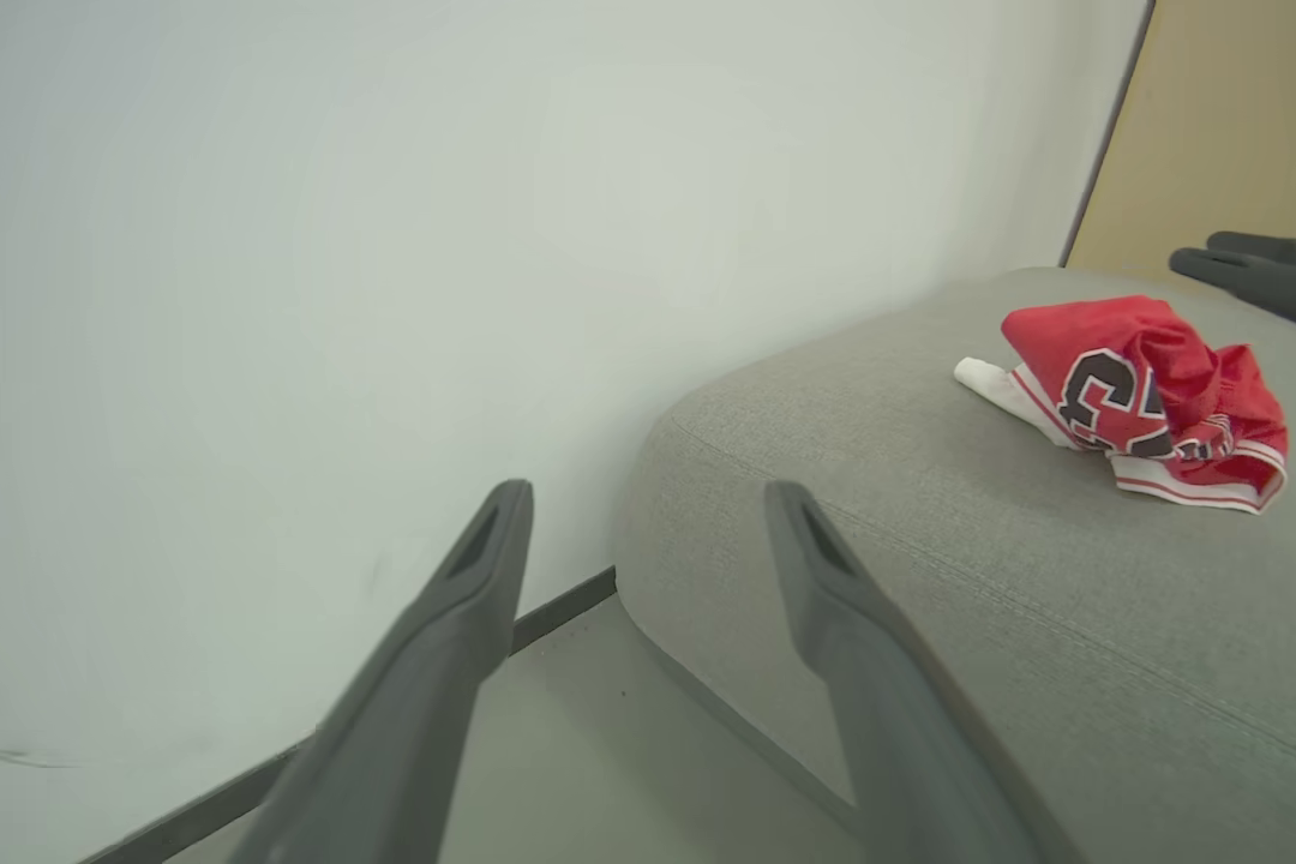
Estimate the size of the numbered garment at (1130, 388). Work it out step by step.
Real size ≈ 18.7 cm
Edges: (1004, 320), (1284, 471)
Apparent size = √((1284 - 1004)² + (471 - 320)²) = 318 px
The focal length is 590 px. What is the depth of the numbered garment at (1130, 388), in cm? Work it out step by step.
Depth = focal length × real size / apparent size = 590 × 18.7 / 318 = 34.7 cm
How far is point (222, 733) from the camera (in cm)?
46.1
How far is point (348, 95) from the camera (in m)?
0.35
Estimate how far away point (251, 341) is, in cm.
37.2
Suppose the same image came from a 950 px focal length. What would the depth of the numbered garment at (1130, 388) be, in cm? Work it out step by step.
Depth = focal length × real size / apparent size = 950 × 18.7 / 318 = 55.9 cm
